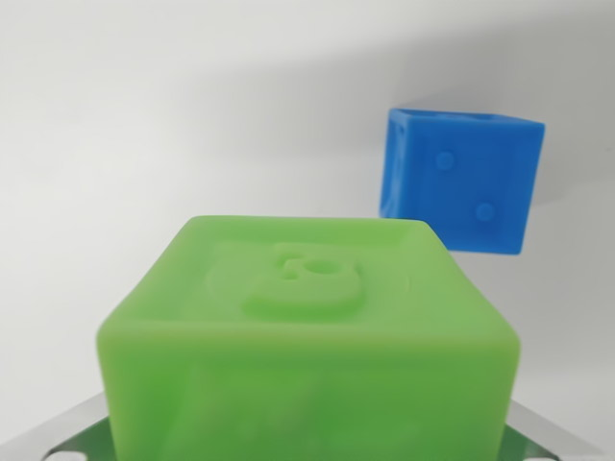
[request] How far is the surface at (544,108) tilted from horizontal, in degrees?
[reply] 0
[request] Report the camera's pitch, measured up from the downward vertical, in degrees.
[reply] 16
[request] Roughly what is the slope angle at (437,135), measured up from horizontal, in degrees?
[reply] 3
